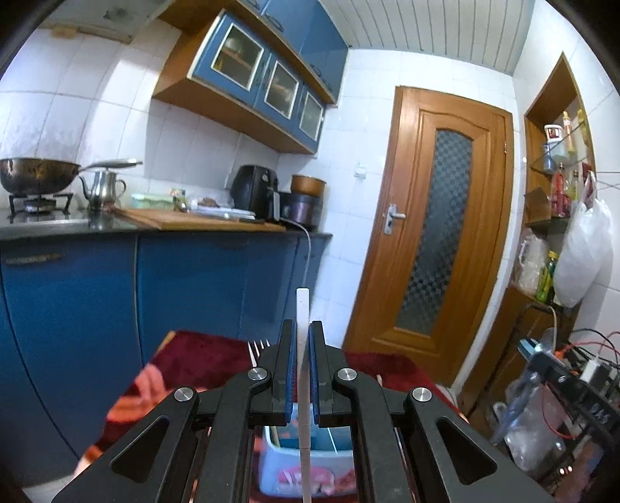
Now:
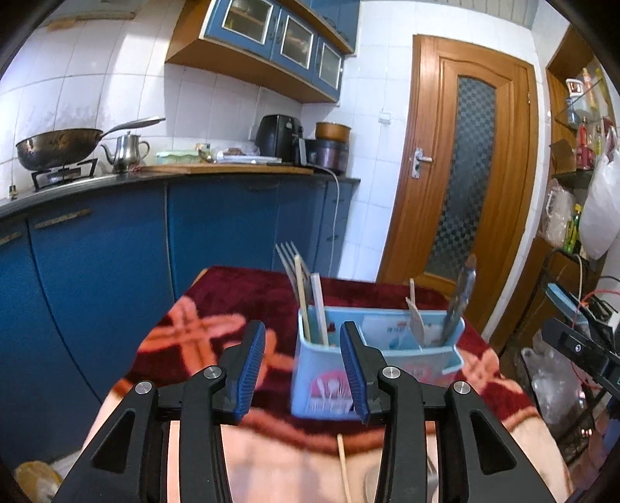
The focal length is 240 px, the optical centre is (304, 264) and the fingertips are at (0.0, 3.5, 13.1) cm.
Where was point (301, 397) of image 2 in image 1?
[269, 481]
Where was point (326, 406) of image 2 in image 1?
[293, 488]
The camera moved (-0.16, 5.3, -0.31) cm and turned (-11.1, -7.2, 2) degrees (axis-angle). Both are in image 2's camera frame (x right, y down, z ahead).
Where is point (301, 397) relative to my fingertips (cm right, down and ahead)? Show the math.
In image 1: (269, 481)
Lens distortion: too large to triangulate
Estimated depth ≈ 20.9 cm
Right of the camera ≈ -0.4 cm
Down from the camera ≈ 13.1 cm
From the fingertips = (right, down, depth) - fingertips = (-0.4, 13.1, 20.9) - (0.0, 3.5, 13.1) = (-0.4, 9.6, 7.8) cm
Would closing now pinch that exact spot? no
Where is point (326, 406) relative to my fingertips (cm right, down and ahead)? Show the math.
In image 1: (293, 488)
Lens distortion: too large to triangulate
Estimated depth ≈ 21.0 cm
Right of the camera ≈ 2.1 cm
Down from the camera ≈ 14.2 cm
From the fingertips = (right, down, depth) - fingertips = (2.1, 14.2, 21.0) - (0.0, 3.5, 13.1) = (2.1, 10.7, 7.9) cm
Would closing now pinch that exact spot? no
